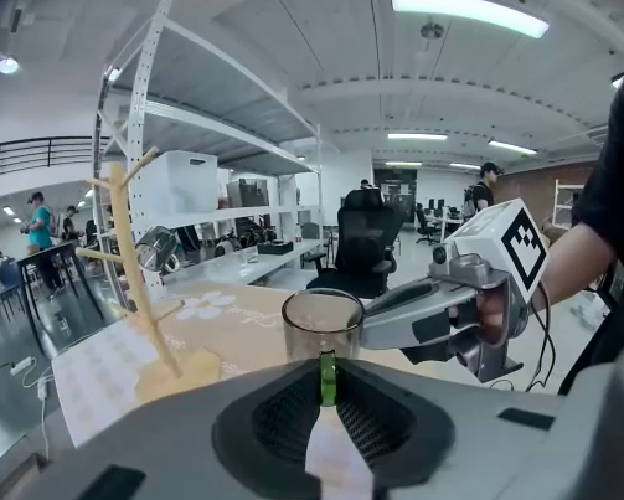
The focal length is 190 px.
<question>Does the surface at <292, 328> fall at a range of less than 0.2 m from the camera? True or false?</question>
<answer>True.</answer>
<question>Does the camera see the surface at <424, 185> from a shorter distance than the surface at <227, 290>? True or false?</question>
<answer>False.</answer>
<question>The surface at <278, 279> — depth?</question>
<answer>Approximately 2.18 m.</answer>
<question>What is the distance between the camera and the surface at <390, 140>?</question>
<answer>Approximately 4.16 m.</answer>
